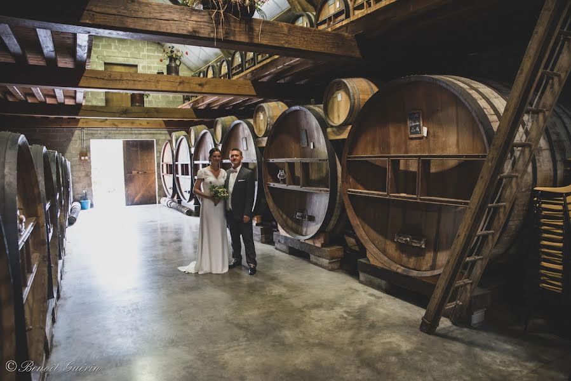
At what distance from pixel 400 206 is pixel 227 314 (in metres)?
1.87

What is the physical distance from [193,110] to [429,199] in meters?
7.25

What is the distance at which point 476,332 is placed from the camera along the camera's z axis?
2.92 metres

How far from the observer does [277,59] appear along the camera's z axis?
5.36 metres

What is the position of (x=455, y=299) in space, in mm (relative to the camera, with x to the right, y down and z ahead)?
(1364, 876, 3117)

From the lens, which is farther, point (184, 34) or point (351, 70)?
point (351, 70)

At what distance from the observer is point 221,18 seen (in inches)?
134

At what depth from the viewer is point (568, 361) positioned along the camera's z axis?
2.47m

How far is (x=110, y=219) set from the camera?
29.6ft

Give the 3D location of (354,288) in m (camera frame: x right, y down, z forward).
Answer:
(0.70, 1.00, 3.94)

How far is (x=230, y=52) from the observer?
37.1ft

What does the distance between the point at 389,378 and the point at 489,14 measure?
3.12 meters

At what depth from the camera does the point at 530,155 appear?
2.68 m

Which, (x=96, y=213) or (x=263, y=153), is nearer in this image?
(x=263, y=153)

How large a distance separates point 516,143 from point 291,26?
2.31 metres

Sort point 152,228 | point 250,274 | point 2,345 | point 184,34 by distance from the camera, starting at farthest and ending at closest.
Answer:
1. point 152,228
2. point 250,274
3. point 184,34
4. point 2,345

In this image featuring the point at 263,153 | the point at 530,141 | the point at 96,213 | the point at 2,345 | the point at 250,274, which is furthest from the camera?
the point at 96,213

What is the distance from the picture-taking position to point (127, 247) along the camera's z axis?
19.5 feet

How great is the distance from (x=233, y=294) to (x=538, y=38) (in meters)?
3.23

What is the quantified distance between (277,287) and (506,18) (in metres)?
3.32

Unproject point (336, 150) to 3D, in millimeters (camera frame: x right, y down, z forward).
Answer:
(597, -468, 4500)

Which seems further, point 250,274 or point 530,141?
point 250,274

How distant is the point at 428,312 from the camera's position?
292 cm
